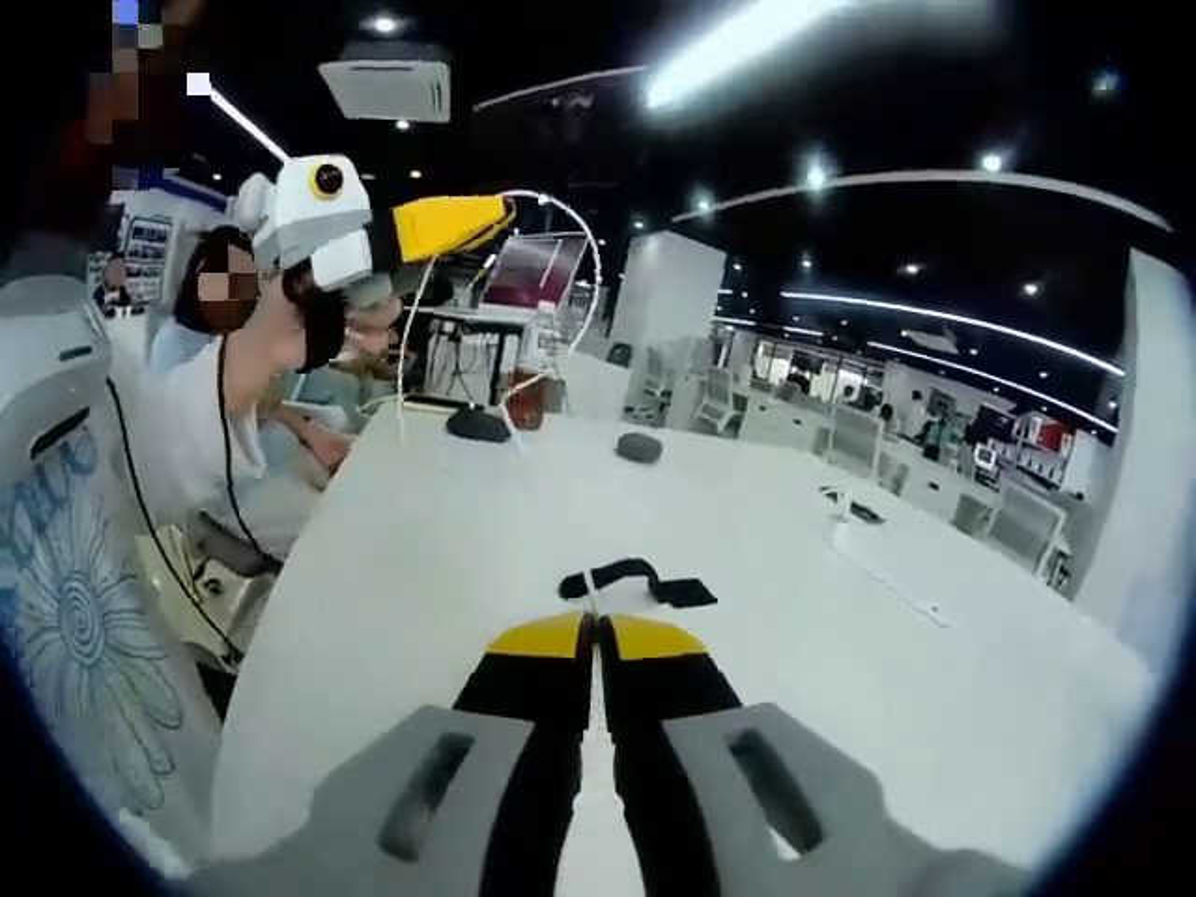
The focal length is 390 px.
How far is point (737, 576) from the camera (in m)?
0.333
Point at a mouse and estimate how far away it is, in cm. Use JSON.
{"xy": [471, 421], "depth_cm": 55.7}
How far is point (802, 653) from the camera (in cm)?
23.8
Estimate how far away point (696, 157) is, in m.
2.841
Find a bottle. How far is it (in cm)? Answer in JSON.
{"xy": [537, 346], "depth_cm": 61.3}
